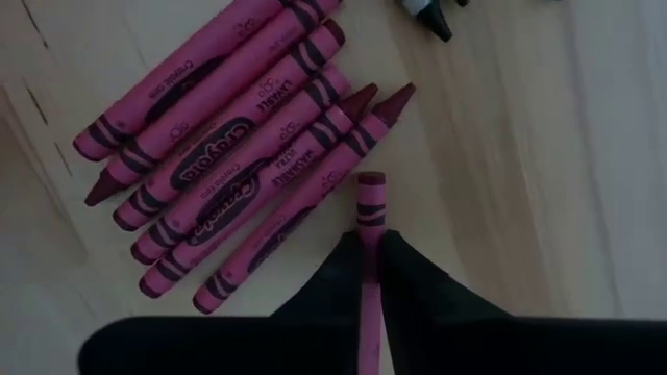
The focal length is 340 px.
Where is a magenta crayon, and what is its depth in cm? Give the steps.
Location: (283, 220)
Edges: (197, 309), (414, 86)
Apparent size = sqrt((414 - 197)^2 + (309 - 86)^2) = 311 px
True size: about 9.1 cm
Depth = focal length * true size / apparent size = 340 * 9.1 / 311 = 9.9 cm
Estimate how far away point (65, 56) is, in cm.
9.1
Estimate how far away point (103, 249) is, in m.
0.103
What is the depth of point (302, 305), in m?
0.061
